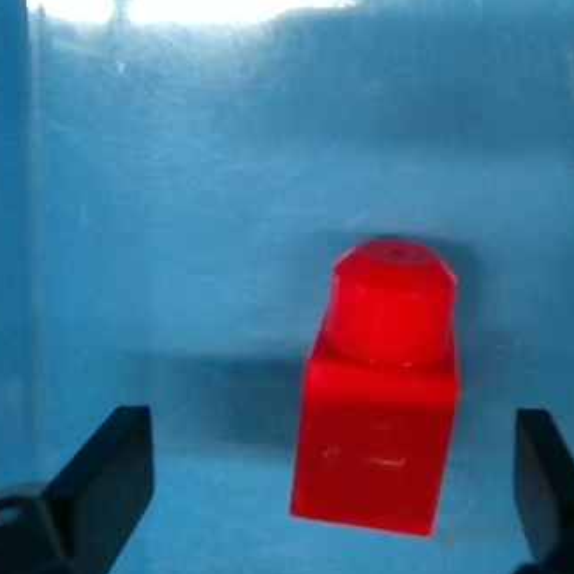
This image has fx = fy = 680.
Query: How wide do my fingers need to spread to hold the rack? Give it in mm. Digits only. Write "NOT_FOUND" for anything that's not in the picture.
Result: NOT_FOUND
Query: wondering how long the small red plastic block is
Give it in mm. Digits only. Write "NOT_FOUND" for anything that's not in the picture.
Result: 61
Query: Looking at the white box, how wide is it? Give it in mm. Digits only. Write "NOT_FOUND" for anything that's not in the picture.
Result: NOT_FOUND
